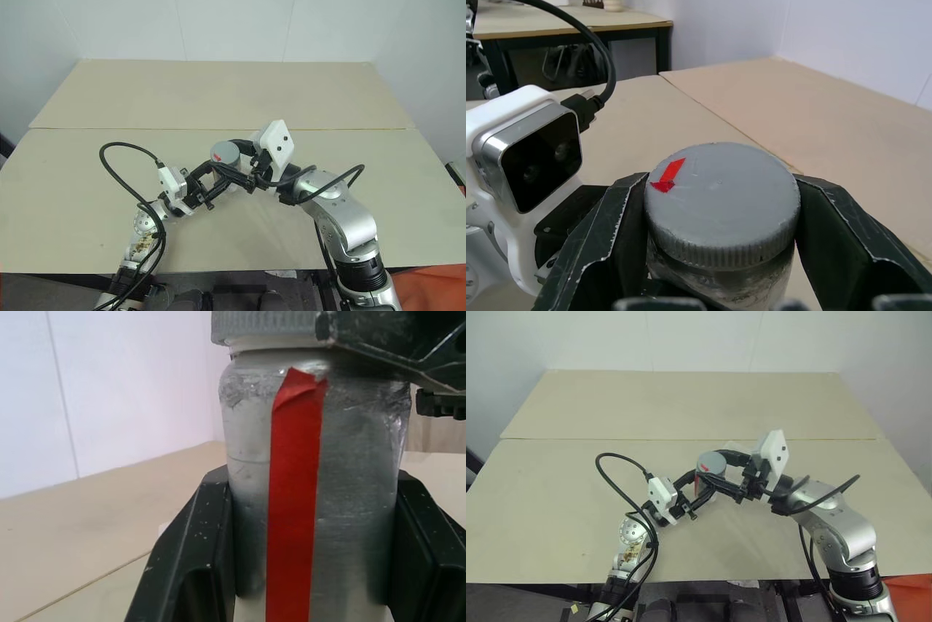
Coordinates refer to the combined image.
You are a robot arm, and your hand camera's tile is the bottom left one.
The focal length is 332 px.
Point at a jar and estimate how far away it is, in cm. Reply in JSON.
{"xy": [311, 505], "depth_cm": 6.4}
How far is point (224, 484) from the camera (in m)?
0.077
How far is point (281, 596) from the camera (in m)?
0.069
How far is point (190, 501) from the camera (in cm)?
7.4
